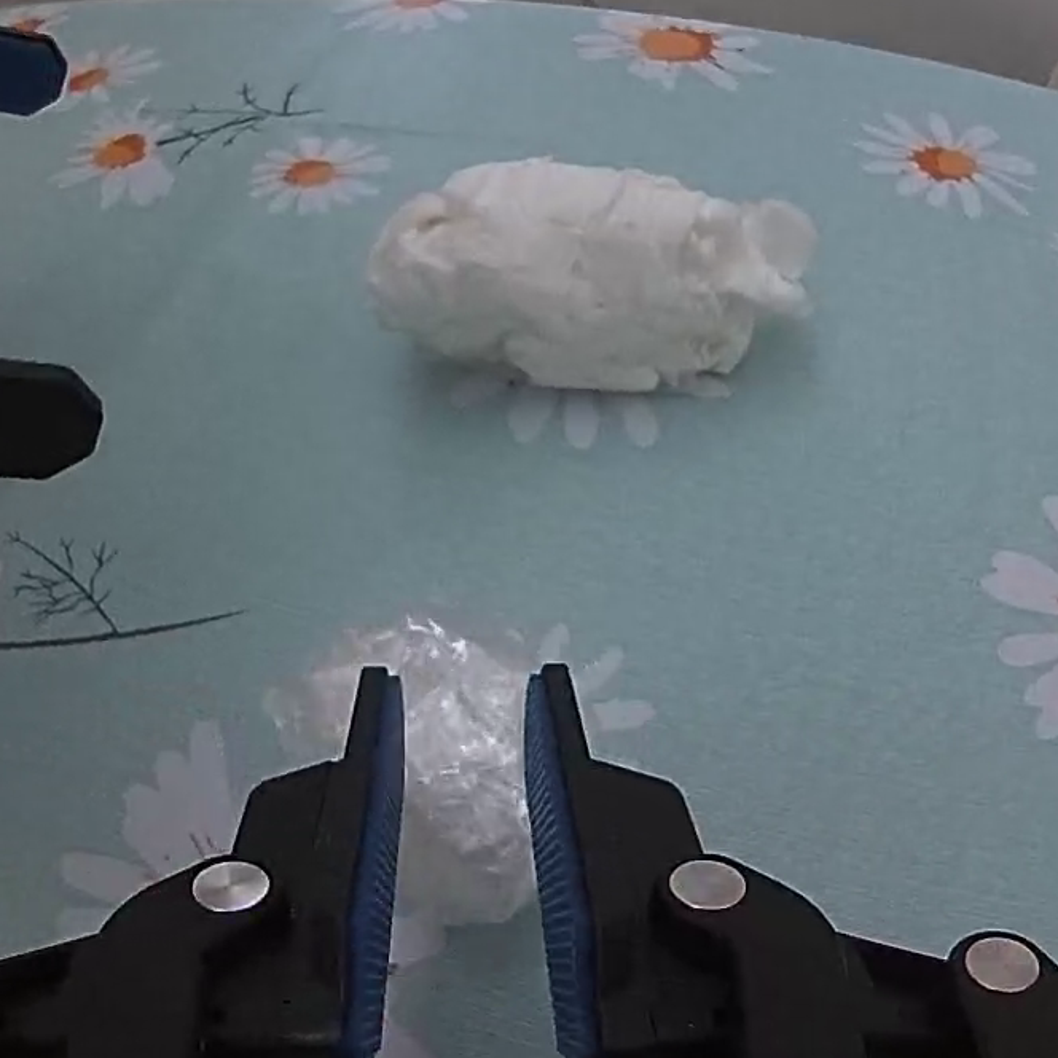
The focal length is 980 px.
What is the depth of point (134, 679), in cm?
16.7
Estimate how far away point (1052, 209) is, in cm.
22.9
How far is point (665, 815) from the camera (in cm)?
8.8
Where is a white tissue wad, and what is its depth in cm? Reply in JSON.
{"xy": [566, 274], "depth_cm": 17.5}
